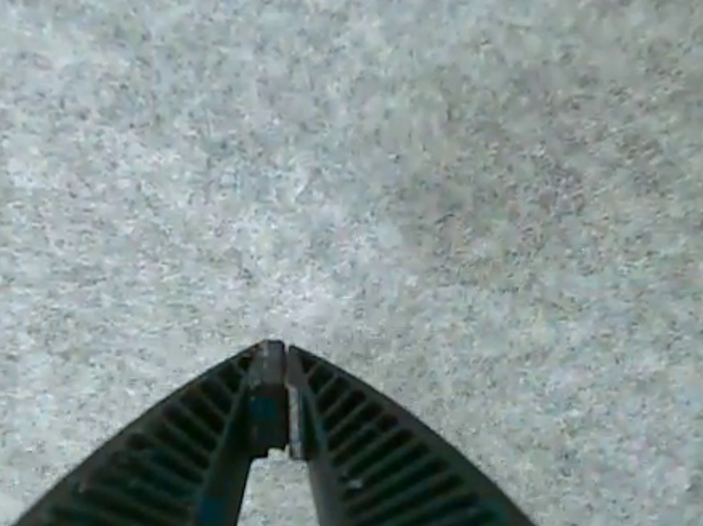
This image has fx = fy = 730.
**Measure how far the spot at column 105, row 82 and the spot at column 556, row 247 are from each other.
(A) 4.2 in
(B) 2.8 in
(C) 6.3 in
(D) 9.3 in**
(A)

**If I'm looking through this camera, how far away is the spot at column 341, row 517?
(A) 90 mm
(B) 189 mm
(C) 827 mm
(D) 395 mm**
(A)

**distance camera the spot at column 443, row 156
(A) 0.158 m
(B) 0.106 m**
(A)

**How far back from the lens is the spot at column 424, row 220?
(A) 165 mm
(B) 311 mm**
(A)

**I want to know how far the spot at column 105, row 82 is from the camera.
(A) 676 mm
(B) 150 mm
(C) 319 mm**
(B)

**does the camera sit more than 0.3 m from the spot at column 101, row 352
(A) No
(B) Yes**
(A)

